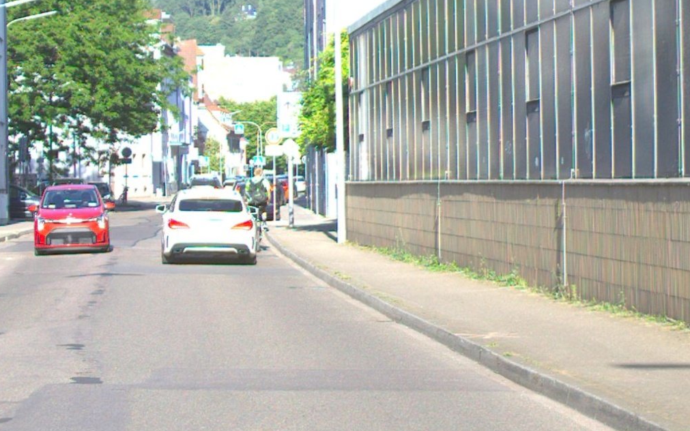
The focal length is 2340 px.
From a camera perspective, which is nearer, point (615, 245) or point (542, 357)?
point (542, 357)

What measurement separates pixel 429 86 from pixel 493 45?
7.67 metres

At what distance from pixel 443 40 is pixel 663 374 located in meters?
22.0

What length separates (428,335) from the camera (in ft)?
81.6

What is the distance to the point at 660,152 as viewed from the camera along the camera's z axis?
23.6 m

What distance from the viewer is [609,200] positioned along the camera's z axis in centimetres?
2538

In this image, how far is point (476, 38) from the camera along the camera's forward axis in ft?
116

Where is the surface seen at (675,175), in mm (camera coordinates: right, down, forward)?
(3188, -386, 22675)

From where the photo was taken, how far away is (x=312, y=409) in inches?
650

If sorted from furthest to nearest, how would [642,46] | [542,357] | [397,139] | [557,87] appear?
[397,139], [557,87], [642,46], [542,357]

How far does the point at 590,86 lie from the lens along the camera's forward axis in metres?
26.7

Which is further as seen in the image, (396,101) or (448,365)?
(396,101)

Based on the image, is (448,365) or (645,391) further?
(448,365)

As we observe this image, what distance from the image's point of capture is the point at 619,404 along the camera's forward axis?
611 inches

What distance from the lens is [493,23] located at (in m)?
33.6

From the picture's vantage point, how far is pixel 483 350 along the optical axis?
70.5 ft

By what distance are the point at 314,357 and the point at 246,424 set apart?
247 inches

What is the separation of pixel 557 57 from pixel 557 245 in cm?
231

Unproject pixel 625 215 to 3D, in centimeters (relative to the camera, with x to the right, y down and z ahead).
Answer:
(295, 0, 2466)

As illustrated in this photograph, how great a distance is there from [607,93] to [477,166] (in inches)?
373

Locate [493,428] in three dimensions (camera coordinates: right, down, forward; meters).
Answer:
(0.96, 1.38, 15.24)

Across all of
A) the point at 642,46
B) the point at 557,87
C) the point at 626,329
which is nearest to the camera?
the point at 626,329

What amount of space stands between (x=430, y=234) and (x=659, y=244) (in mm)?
17779
